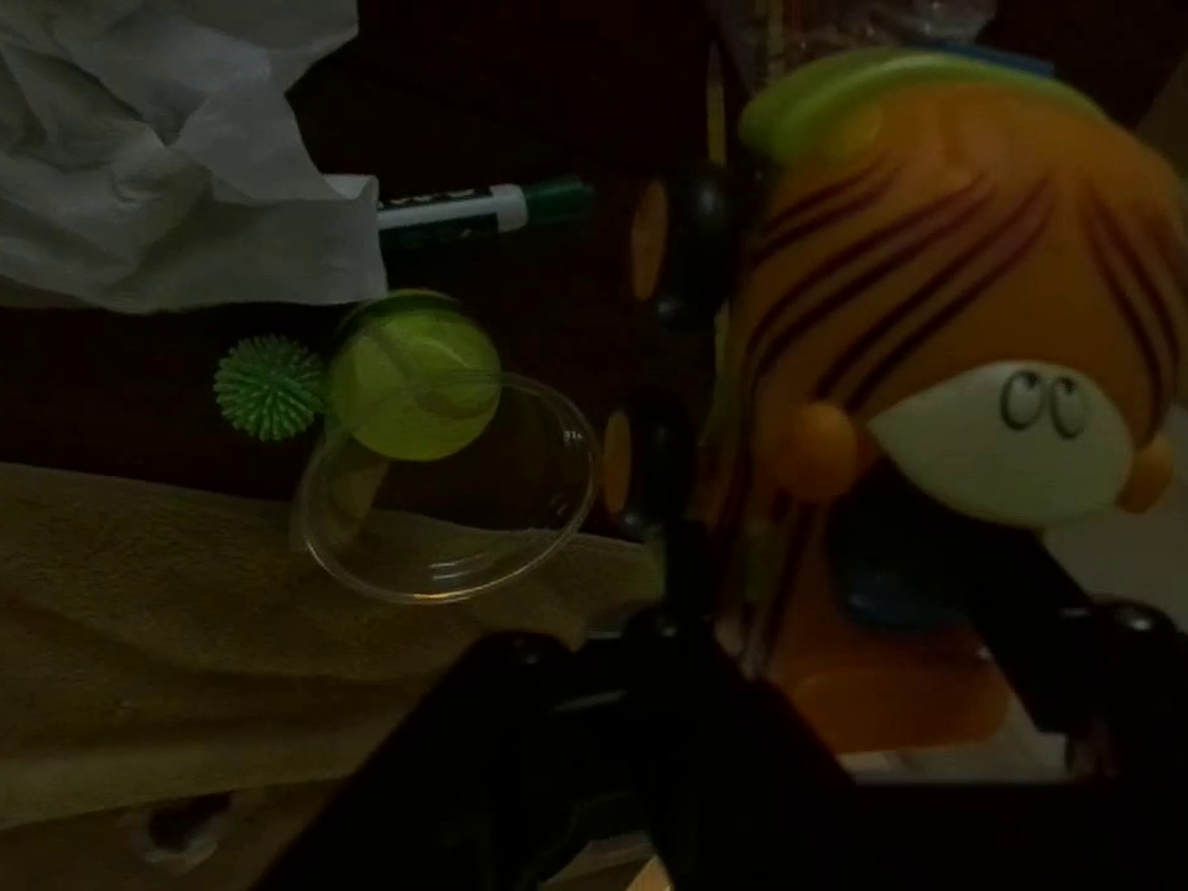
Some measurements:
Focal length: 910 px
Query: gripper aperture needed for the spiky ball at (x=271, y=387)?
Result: 1.5 inches
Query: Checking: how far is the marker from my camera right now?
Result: 13.0 inches
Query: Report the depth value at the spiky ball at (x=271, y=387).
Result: 13.0 inches
